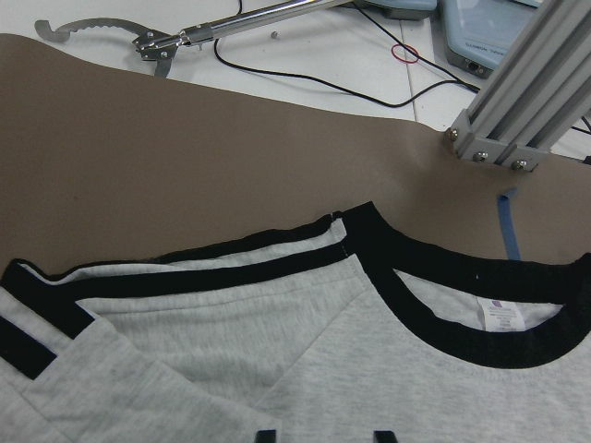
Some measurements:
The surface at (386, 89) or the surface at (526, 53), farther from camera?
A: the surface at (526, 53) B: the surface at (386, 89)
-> B
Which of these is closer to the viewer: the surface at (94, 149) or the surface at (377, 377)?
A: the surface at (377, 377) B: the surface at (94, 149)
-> A
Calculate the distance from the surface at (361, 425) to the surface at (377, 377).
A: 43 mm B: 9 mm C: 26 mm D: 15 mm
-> C
